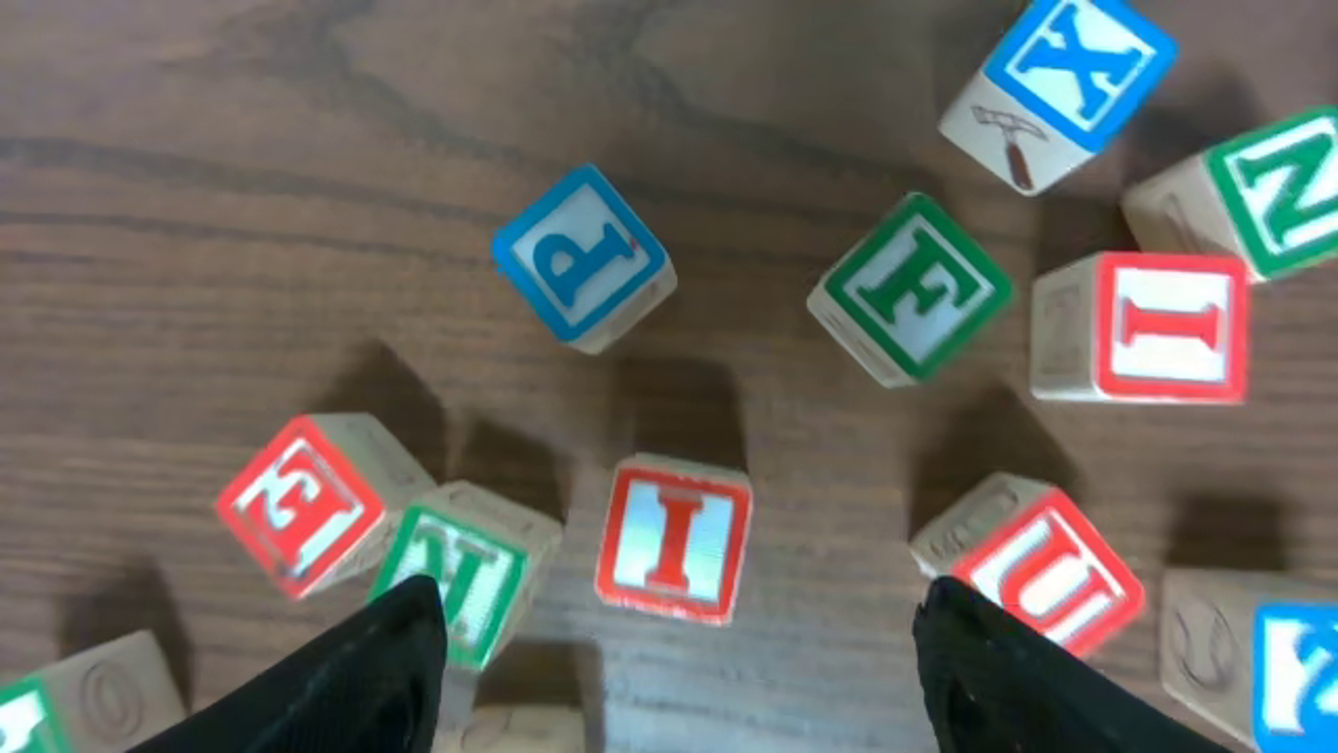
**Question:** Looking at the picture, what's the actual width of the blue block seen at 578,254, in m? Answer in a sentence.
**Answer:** The span of the blue block seen at 578,254 from edge to edge is 0.029 m.

